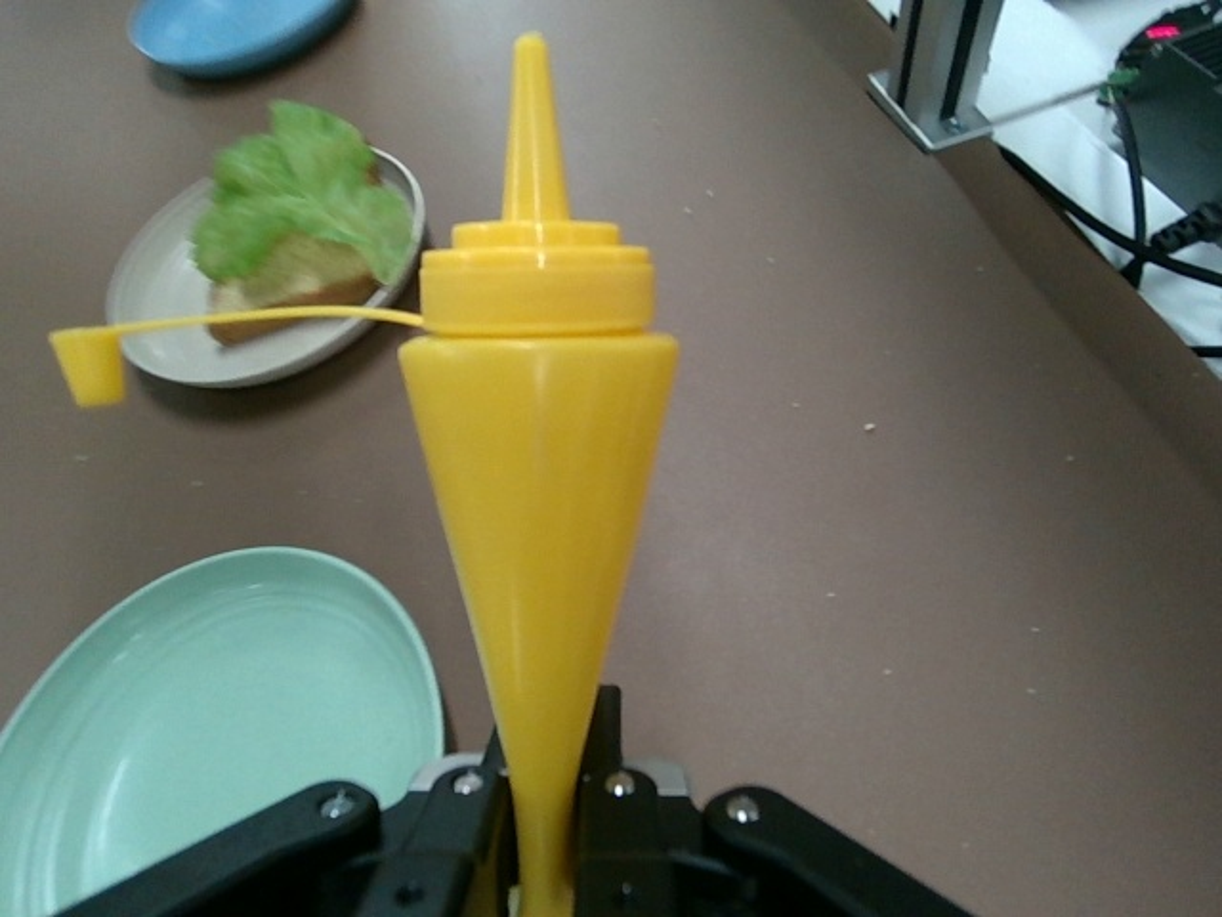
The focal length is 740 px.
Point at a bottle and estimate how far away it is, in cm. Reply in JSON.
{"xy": [537, 377], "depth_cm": 10.1}
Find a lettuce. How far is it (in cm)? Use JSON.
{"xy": [298, 176], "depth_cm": 43.1}
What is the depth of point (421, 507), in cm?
36.2
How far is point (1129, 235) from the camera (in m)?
0.373
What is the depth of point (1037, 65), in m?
0.461
